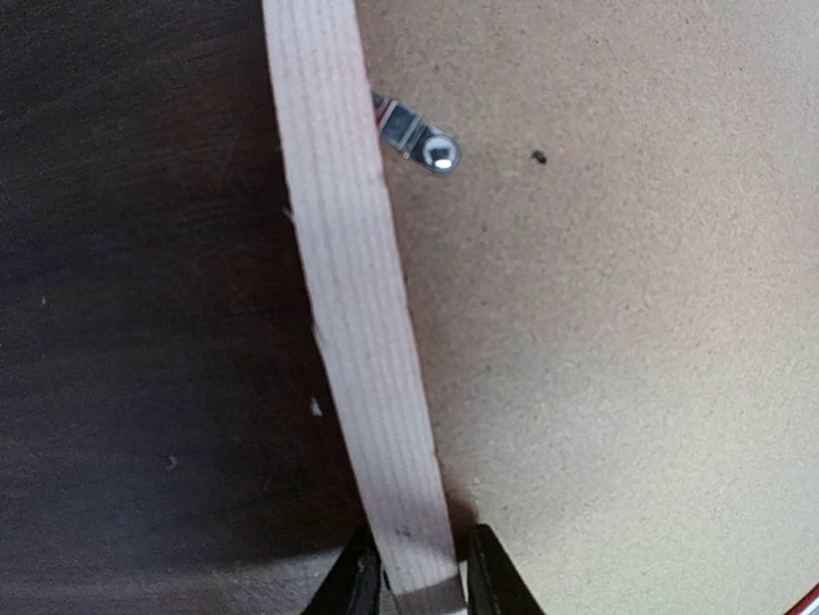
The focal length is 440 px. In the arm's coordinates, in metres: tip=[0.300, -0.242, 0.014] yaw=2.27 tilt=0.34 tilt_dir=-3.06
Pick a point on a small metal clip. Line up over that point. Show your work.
Small metal clip: pixel (422, 144)
Going straight down, the gripper lands at: (426, 546)
Error right in the image ≈ -0.001 m
Error up in the image ≈ 0.088 m
Image right, in the arm's axes = (cos(yaw), sin(yaw)) = (cos(2.27), sin(2.27)) = (-0.644, 0.765)
Image up, in the arm's axes = (-sin(yaw), cos(yaw)) = (-0.765, -0.644)
Move = error right · image right + error up · image up = -0.001 · (-0.644, 0.765) + 0.088 · (-0.765, -0.644) = (-0.067, -0.057) m
New position = tip + move = (0.300, -0.242) + (-0.067, -0.057) = (0.233, -0.299) m
Length of the move = √((-0.067)² + (-0.057)²) = 0.088 m
Lined up already (within 0.02 m)? 0.088 ≥ 0.02, so no
